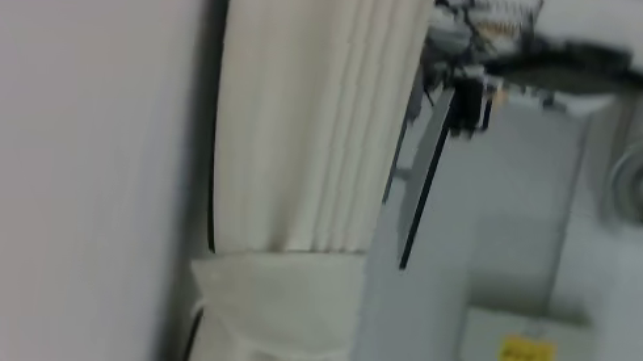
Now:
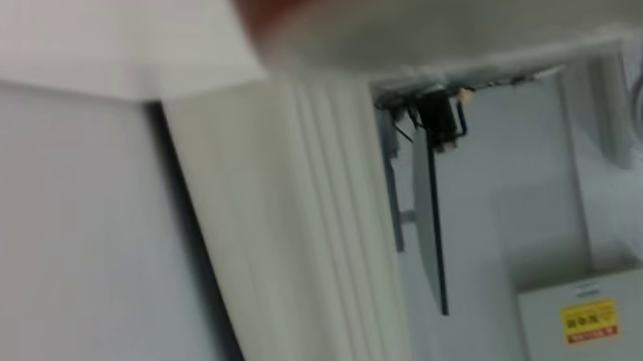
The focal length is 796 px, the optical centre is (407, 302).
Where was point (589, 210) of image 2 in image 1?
[565, 258]
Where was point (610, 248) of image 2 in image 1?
[569, 302]
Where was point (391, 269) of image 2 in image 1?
[386, 141]
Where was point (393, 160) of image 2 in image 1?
[408, 123]
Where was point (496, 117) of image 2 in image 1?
[515, 137]
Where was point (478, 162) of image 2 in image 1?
[482, 171]
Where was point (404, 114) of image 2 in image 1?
[439, 85]
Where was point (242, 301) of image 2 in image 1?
[236, 101]
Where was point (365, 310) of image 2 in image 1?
[348, 164]
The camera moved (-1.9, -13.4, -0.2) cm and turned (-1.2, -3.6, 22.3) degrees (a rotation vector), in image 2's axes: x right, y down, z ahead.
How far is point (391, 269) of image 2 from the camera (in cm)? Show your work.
Same point in image 1: (386, 141)
Lens distortion: small
Corrected for the turn = (386, 141) rotated by (1.2, 3.6, -22.3) degrees = (372, 135)
Shift in y = 135 - 269 = -134 px
Pixels from centre = 135 - 302 = -167 px
Depth = (focal length · move down - pixels from centre · move ahead) / shift = (796 · (-13.4) - (-167) · (-0.2)) / (-134) = (-10666.4 - 33.4) / (-134) = -10699.8 / (-134) = 79.8 cm
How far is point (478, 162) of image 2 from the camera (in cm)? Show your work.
Same point in image 1: (482, 171)
Lens distortion: small
Corrected for the turn = (482, 171) rotated by (1.2, 3.6, -22.3) degrees = (473, 125)
Shift in y = 125 - 162 = -37 px
Pixels from centre = 125 - 302 = -177 px
Depth = (focal length · move down - pixels from centre · move ahead) / shift = (796 · (-13.4) - (-177) · (-0.2)) / (-37) = (-10666.4 - 35.4) / (-37) = -10701.8 / (-37) = 289.2 cm
